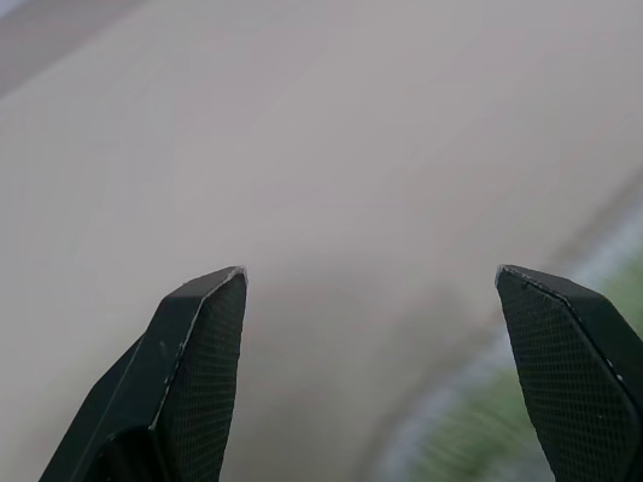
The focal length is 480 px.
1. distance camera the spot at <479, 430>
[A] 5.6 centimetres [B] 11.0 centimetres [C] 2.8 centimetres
[B] 11.0 centimetres
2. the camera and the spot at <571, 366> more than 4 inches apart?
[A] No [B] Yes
[A] No
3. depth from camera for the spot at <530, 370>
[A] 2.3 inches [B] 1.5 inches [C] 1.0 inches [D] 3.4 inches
[D] 3.4 inches
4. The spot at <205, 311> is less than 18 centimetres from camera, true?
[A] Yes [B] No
[A] Yes
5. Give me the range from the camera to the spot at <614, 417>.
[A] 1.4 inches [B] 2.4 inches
[B] 2.4 inches
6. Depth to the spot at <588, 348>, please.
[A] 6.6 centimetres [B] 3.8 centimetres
[A] 6.6 centimetres
